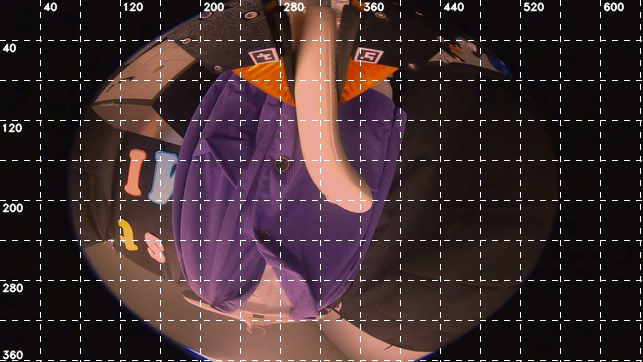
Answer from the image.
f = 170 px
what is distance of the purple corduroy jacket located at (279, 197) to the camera 223 millimeters.
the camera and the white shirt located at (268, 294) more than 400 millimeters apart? No.
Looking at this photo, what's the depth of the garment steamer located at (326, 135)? 116 millimeters.
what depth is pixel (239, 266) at 212 millimeters.
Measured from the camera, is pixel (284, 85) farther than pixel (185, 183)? No.
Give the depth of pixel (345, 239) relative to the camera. 264 millimeters.
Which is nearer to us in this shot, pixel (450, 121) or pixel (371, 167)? Pixel (371, 167).
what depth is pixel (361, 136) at 265 millimeters.
